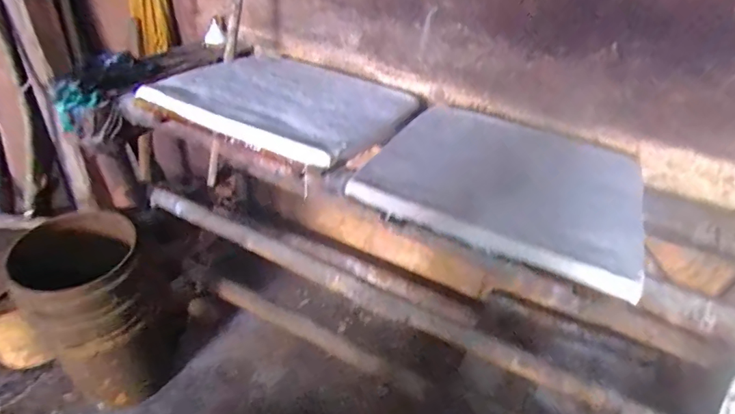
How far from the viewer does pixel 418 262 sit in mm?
1686

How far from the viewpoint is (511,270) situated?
4.949 feet

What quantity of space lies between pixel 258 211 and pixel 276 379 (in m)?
0.767

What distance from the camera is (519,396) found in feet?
4.122

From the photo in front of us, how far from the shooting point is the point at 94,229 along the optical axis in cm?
125.7

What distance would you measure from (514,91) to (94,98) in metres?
1.047

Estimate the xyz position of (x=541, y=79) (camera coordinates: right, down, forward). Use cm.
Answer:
(42.9, -31.4, 114.5)

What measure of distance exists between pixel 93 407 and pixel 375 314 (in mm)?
955

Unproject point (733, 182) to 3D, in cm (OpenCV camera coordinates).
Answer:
(84.5, -5.7, 107.4)

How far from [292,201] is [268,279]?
0.359 meters

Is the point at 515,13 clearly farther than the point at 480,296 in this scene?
No

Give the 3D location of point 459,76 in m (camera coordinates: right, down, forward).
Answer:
(0.245, -0.345, 1.227)

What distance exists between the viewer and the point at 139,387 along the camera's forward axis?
1.422 meters

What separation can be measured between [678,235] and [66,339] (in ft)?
4.950

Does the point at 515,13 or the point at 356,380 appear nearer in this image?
the point at 515,13

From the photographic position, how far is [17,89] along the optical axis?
1.670m

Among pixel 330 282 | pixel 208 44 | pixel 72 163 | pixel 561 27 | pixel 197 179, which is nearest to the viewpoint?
pixel 561 27

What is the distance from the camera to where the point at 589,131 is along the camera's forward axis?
1168 mm

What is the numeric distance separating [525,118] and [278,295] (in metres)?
1.158

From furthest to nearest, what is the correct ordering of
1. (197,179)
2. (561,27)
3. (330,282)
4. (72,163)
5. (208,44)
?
1. (72,163)
2. (197,179)
3. (208,44)
4. (330,282)
5. (561,27)

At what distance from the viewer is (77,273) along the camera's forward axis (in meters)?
1.096

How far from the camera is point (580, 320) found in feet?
4.591
